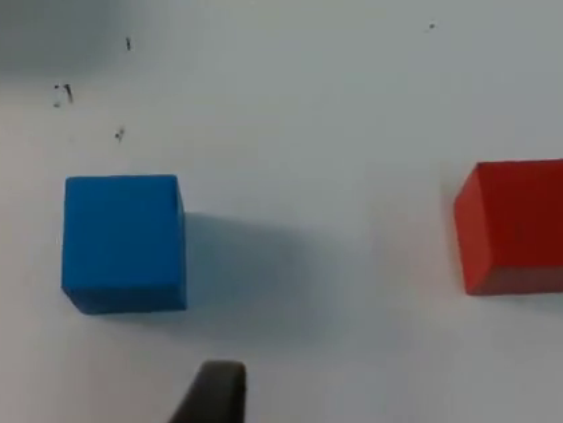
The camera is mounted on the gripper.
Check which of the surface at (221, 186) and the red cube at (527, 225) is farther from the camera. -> the surface at (221, 186)
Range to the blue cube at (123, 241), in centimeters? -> 34.5 centimeters
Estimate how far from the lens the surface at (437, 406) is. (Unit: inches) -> 14.5 inches
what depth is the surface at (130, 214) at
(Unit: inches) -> 13.8 inches
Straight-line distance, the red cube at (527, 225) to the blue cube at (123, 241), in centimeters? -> 17.2 centimeters
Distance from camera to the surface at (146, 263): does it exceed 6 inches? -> yes
